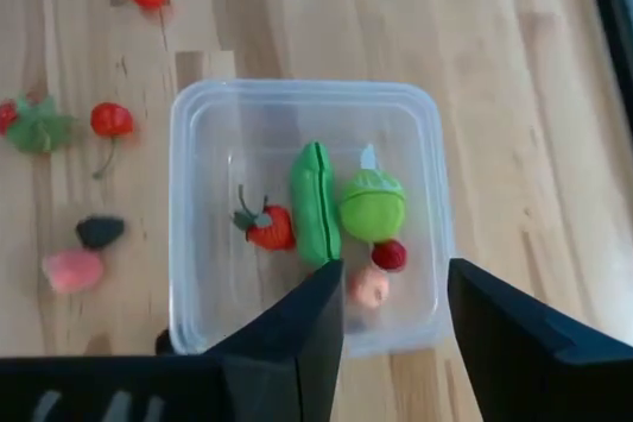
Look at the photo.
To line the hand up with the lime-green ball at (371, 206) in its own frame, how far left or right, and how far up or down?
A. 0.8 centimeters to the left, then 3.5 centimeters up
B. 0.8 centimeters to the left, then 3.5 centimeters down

B

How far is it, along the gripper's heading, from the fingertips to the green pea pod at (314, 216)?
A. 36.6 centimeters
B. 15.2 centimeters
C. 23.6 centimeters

B

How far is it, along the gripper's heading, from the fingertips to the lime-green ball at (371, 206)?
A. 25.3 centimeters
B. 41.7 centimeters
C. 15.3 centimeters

C

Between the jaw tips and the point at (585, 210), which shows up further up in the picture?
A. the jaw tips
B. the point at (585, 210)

B

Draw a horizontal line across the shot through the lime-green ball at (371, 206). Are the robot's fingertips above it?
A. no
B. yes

A

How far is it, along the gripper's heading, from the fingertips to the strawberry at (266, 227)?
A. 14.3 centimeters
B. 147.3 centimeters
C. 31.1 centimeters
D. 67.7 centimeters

A

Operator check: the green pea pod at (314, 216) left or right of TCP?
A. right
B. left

B

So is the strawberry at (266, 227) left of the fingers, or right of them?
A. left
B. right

A

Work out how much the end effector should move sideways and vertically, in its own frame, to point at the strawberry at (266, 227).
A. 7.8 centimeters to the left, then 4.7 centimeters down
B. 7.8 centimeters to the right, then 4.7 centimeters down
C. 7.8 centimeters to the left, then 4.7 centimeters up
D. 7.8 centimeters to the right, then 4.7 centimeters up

A

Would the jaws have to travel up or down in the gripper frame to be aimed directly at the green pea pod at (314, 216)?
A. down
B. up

A

